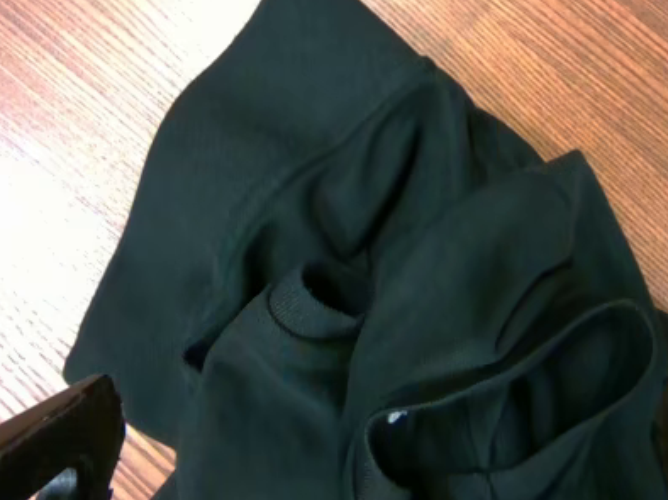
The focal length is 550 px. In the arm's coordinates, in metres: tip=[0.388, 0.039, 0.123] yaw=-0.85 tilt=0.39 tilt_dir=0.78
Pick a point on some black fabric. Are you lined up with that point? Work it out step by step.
Black fabric: at (375, 329)
Where the gripper would land: (396, 281)
Offset right in the picture ≈ -0.007 m
Offset up in the picture ≈ -0.016 m
Picture right, in the arm's axes = (cos(yaw), sin(yaw)) = (cos(-0.85), sin(-0.85)) = (0.660, -0.751)
Picture up, in the arm's axes = (-sin(yaw), cos(yaw)) = (0.751, 0.660)
Move = offset right × picture right + offset up × picture up = -0.007 × (0.660, -0.751) + (-0.016) × (0.751, 0.660) = (-0.017, -0.005) m
Goal = tip + move = (0.388, 0.039) + (-0.017, -0.005) = (0.371, 0.034) m
Distance to move = √((-0.017)² + (-0.005)²) = 0.018 m
Lined up (within 0.02 m)? 0.018 < 0.02, so yes
